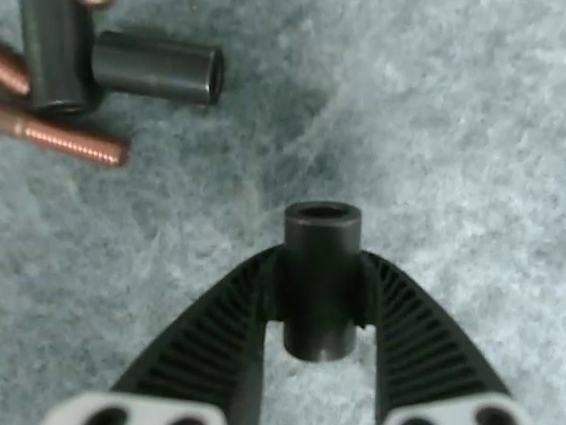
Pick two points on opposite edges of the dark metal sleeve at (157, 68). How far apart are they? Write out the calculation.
Physical size ≈ 1.6 cm
Opposite edges: (153, 96), (162, 40)
Size in the image = √((162 - 153)² + (96 - 40)²) = 57 px
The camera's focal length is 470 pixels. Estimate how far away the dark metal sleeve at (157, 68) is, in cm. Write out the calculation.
Depth = focal length × physical size / size in the image = 470 × 1.6 / 57 = 13.2 cm
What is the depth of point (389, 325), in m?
0.098
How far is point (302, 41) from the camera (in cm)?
15.2
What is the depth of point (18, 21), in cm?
14.7
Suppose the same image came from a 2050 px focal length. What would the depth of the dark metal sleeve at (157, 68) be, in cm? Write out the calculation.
Depth = focal length × physical size / size in the image = 2050 × 1.6 / 57 = 57.5 cm
